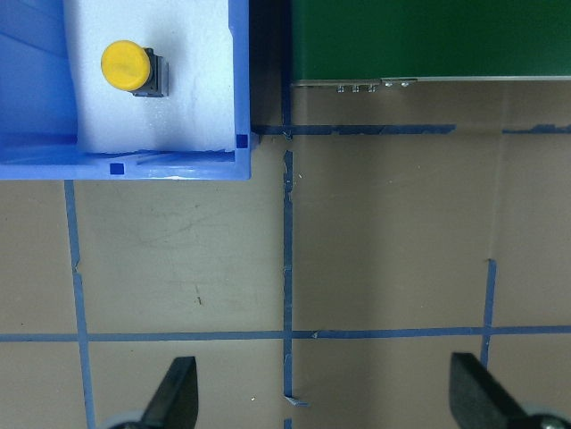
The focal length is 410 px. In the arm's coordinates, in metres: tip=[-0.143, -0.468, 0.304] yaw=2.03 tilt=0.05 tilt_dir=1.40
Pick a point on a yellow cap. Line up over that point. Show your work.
Yellow cap: pixel (126, 64)
Where the gripper would land: (290, 228)
Error right in the image ≈ -0.132 m
Error up in the image ≈ 0.155 m
Image right, in the arm's axes = (cos(yaw), sin(yaw)) = (cos(2.03), sin(2.03)) = (-0.443, 0.896)
Image up, in the arm's axes = (-sin(yaw), cos(yaw)) = (-0.896, -0.443)
Move = error right × image right + error up × image up = -0.132 × (-0.443, 0.896) + 0.155 × (-0.896, -0.443) = (-0.080, -0.187) m
Goal = tip + move = (-0.143, -0.468) + (-0.080, -0.187) = (-0.223, -0.655) m
Distance to move = √((-0.080)² + (-0.187)²) = 0.203 m
Lined up before the move (within 0.02 m)? 0.203 ≥ 0.02, so no
